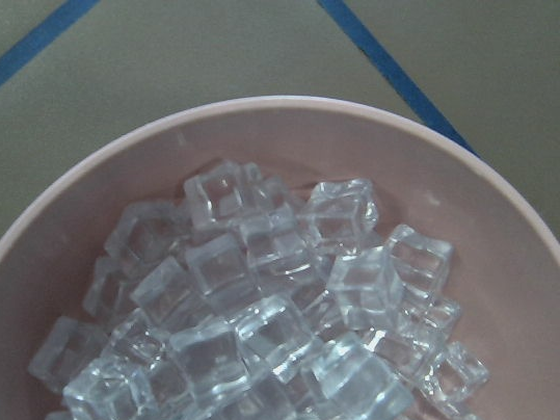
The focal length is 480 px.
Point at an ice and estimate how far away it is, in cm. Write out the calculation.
Location: (74, 342)
Opposite edges: (47, 385), (86, 324)
Apparent size = sqrt((86 - 47)^2 + (385 - 324)^2) = 72 px
Actual size: about 2.6 cm
Depth = focal length * actual size / apparent size = 480 * 2.6 / 72 = 17.3 cm
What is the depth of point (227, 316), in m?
0.180
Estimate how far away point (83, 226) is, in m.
0.163
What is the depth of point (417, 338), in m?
0.191
